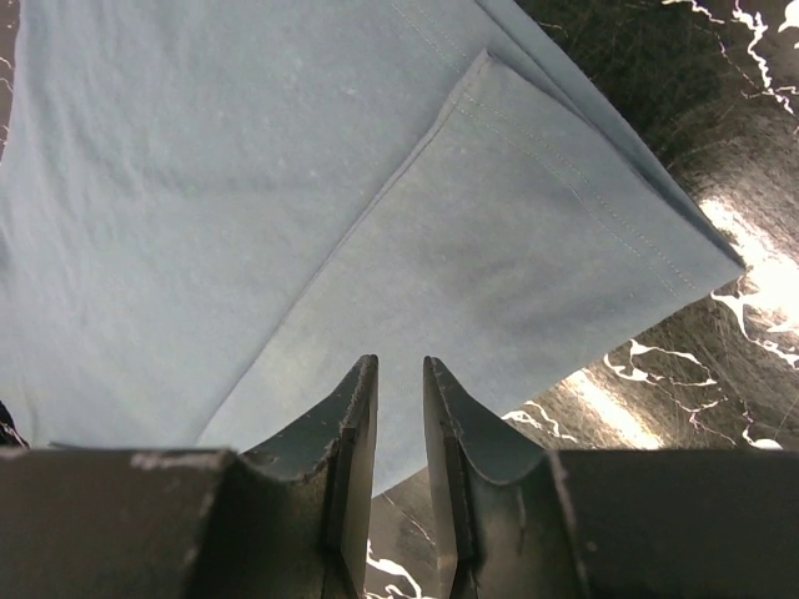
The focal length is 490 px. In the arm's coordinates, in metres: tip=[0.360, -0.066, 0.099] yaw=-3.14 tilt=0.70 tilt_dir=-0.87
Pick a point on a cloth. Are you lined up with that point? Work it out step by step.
Cloth: at (259, 194)
Going straight down, the gripper lands at: (492, 288)
Error right in the image ≈ -0.133 m
Error up in the image ≈ 0.035 m
Image right, in the arm's axes = (cos(yaw), sin(yaw)) = (cos(-3.14), sin(-3.14)) = (-1.000, -0.002)
Image up, in the arm's axes = (-sin(yaw), cos(yaw)) = (0.002, -1.000)
Move = error right · image right + error up · image up = -0.133 · (-1.000, -0.002) + 0.035 · (0.002, -1.000) = (0.133, -0.035) m
Target = tip + move = (0.360, -0.066) + (0.133, -0.035) = (0.493, -0.101) m
Length of the move = √(0.133² + (-0.035)²) = 0.138 m
Lined up (within 0.02 m)? 0.138 ≥ 0.02, so no
